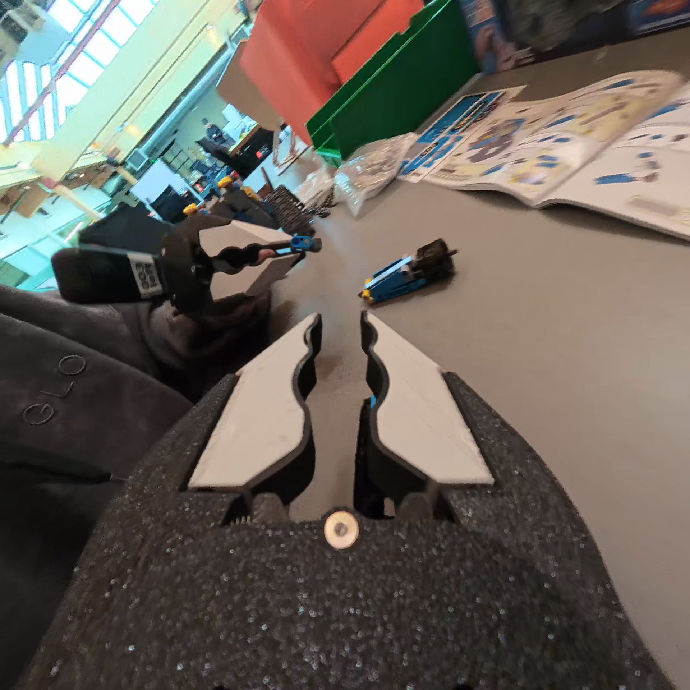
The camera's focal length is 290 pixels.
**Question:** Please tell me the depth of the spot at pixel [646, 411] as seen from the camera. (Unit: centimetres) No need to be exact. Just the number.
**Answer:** 13

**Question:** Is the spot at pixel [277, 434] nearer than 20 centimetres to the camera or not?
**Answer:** Yes.

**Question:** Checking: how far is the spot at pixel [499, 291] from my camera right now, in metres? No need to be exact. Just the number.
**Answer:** 0.21

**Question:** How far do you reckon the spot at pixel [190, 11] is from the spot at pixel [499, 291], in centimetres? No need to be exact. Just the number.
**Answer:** 700

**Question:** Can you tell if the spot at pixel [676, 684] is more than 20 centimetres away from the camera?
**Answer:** No.

